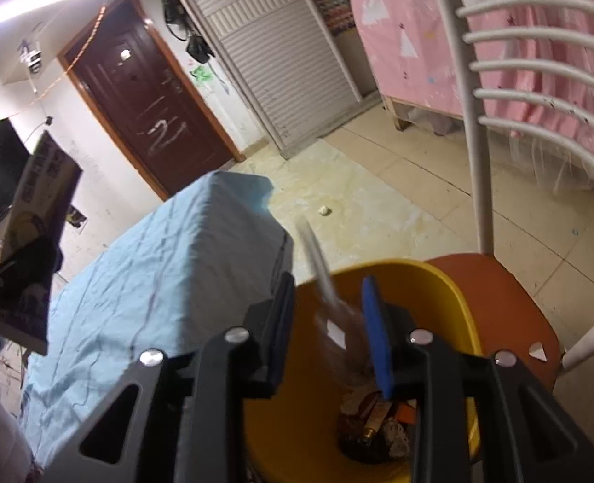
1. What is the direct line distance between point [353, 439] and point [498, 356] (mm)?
343 mm
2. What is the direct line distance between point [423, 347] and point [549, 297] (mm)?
915 mm
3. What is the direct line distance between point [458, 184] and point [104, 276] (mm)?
1277 mm
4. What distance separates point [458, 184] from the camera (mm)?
1088 mm
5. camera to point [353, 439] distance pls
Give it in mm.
312 mm
